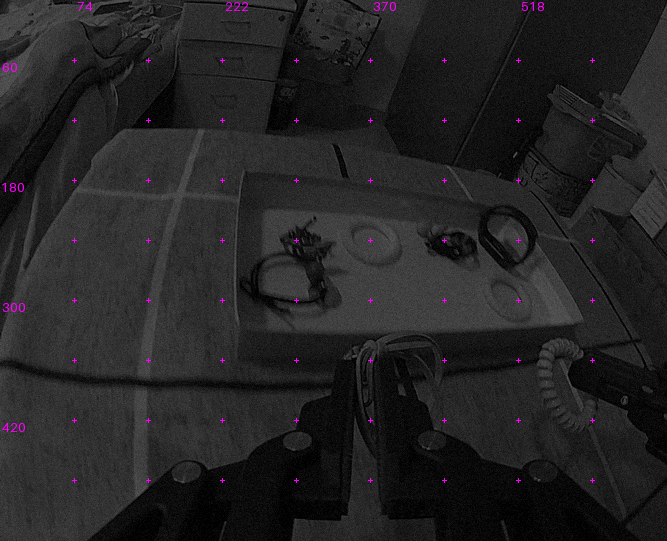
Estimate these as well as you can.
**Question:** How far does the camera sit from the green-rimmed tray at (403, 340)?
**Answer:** The z-distance from the camera to the green-rimmed tray at (403, 340) is 14.2 cm.

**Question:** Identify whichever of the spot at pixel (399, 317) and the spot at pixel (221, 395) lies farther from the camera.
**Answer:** In terms of distance to the camera, between the spot at pixel (399, 317) and the spot at pixel (221, 395) the larger belongs to the spot at pixel (399, 317).

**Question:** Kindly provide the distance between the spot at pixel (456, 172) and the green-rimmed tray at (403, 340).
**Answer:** The segment joining the spot at pixel (456, 172) and the green-rimmed tray at (403, 340) has a length of 37.0 cm.

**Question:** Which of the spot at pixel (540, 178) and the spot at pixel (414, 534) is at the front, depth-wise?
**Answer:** Comparing the spot at pixel (540, 178) with the spot at pixel (414, 534), the nearer to the camera is the spot at pixel (414, 534).

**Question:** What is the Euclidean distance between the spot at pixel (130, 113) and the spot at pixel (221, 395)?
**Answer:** Between the spot at pixel (130, 113) and the spot at pixel (221, 395), the distance is 97.4 cm.

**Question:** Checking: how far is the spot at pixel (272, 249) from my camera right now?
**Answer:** The z-distance from the camera to the spot at pixel (272, 249) is 26.6 cm.

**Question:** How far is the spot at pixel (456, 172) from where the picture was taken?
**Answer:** By my estimate, the spot at pixel (456, 172) is 44.7 cm from the camera.

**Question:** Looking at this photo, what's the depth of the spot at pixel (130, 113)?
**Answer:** The depth of the spot at pixel (130, 113) is 83.1 cm.

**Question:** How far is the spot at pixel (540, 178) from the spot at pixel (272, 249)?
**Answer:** The Euclidean distance from the spot at pixel (540, 178) to the spot at pixel (272, 249) measures 107.0 cm.

